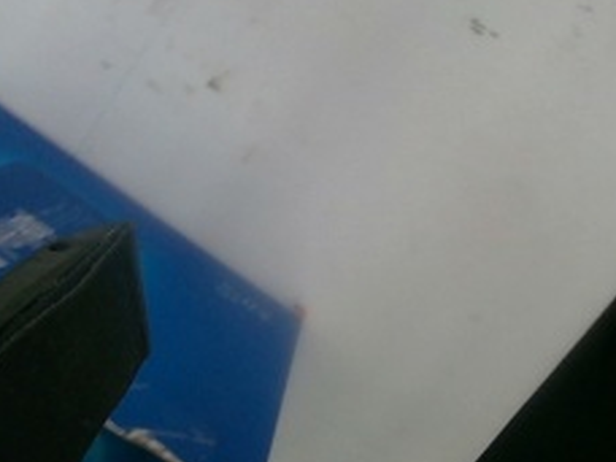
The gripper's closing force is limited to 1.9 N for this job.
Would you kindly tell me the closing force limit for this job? 1.9 N.
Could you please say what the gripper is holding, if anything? Nothing that I can clearly see.
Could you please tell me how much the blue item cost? Sorry, its price can't be told from the photo.
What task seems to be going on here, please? Unclear, possibly reaching toward something on the surface.
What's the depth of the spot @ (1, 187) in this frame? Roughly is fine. 0.25 m
